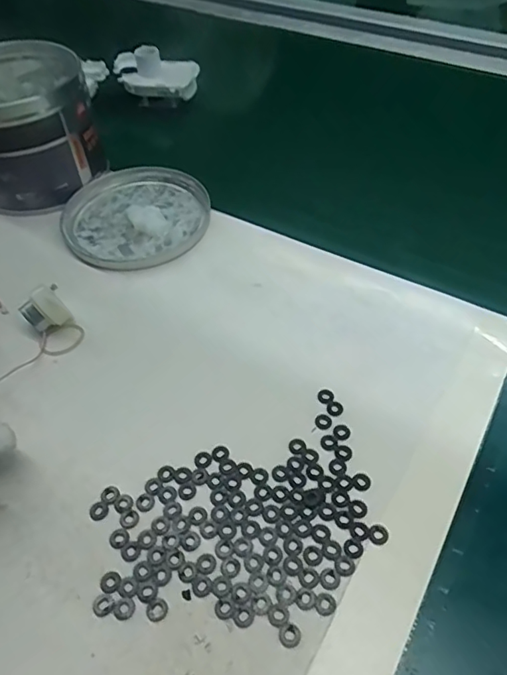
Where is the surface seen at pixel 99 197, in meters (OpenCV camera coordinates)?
(-0.146, -0.133, 0.489)

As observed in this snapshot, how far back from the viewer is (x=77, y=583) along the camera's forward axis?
0.273 meters

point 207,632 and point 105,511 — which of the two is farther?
point 105,511

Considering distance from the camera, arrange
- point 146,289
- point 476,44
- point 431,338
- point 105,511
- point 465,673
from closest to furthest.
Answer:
point 465,673 → point 105,511 → point 431,338 → point 146,289 → point 476,44

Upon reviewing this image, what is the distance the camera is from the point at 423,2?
0.918 metres

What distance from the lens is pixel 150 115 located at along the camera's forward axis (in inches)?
25.41

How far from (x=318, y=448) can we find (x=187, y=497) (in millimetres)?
84

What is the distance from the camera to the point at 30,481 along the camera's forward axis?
312 millimetres

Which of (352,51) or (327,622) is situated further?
(352,51)

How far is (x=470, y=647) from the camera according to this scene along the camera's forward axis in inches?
9.86

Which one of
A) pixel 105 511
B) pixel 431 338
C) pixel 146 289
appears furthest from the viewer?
pixel 146 289

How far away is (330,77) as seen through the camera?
861 mm

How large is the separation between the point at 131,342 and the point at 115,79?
40.1 centimetres

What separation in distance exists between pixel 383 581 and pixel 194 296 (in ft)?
0.787

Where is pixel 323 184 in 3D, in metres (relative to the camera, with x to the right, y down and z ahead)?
(0.139, -0.304, 1.026)

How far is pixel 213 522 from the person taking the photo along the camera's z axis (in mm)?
290

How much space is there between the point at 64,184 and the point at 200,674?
0.409 meters

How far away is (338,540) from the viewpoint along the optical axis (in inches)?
11.12

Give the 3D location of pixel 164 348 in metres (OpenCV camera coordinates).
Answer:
(-0.067, 0.008, 0.387)

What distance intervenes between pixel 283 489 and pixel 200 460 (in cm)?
5.4

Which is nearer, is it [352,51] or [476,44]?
[476,44]

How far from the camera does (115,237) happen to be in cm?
45.7

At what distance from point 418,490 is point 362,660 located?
0.095m
